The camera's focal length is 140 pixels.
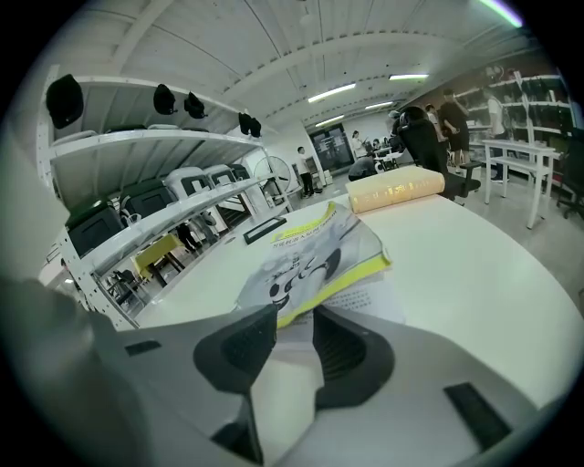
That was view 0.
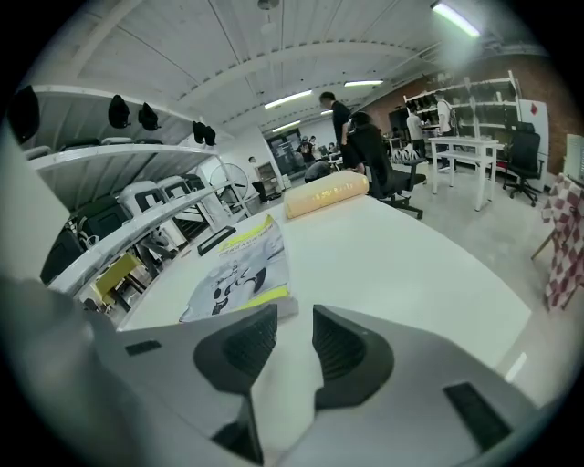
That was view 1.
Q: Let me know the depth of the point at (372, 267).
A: 14.3 cm
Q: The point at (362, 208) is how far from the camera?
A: 25.9 cm
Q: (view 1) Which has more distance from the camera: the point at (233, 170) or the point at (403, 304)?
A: The point at (233, 170)
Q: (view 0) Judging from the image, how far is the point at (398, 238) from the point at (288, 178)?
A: 294.4 cm
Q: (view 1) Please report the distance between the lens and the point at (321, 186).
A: 36.9 cm
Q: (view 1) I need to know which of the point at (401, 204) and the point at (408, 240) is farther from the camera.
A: The point at (401, 204)
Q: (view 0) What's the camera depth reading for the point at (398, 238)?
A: 17.3 cm
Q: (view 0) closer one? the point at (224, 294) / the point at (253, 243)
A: The point at (224, 294)
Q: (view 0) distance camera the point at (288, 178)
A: 281.9 cm
